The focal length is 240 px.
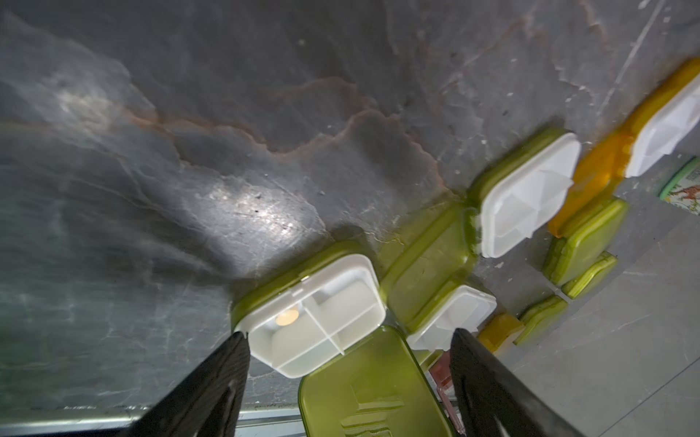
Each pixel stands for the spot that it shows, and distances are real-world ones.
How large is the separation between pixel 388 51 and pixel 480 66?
1.77 inches

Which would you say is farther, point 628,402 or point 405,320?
point 628,402

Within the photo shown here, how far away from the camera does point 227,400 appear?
0.267 feet

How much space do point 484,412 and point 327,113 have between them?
0.10 meters

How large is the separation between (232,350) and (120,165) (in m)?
0.06

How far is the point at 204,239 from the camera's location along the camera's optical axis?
0.09 m

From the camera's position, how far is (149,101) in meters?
0.06

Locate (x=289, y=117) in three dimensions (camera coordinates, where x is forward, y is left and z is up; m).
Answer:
(0.079, 0.019, 0.028)

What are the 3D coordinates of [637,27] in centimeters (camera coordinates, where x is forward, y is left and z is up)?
(12.8, -15.2, 8.9)

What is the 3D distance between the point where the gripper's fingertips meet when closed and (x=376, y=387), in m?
0.06

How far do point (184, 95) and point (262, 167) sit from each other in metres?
0.03

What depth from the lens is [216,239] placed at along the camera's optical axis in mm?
90

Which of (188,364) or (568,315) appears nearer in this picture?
(188,364)

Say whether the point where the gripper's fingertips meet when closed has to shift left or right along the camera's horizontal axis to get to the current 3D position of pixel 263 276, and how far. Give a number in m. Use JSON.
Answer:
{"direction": "left", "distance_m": 0.038}

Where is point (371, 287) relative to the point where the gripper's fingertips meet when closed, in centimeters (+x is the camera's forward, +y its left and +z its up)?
(2.3, -1.1, 1.5)

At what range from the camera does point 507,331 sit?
295mm

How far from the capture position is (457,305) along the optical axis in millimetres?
181

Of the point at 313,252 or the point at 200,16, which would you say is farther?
the point at 313,252

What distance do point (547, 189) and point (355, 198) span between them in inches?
4.53

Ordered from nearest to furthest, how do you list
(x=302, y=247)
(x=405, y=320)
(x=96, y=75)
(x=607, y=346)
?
1. (x=96, y=75)
2. (x=302, y=247)
3. (x=405, y=320)
4. (x=607, y=346)

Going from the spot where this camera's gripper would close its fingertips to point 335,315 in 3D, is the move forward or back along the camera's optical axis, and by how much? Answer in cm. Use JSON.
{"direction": "forward", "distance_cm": 2.2}

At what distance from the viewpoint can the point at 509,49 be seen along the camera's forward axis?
0.332ft

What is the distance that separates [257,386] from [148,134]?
15.3 cm

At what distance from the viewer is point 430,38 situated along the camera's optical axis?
0.278 ft

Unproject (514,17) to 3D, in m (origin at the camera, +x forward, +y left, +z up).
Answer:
(0.094, -0.064, 0.069)

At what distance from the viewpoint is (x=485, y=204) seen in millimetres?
132

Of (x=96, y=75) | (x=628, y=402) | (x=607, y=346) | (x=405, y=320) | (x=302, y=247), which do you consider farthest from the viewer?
(x=607, y=346)
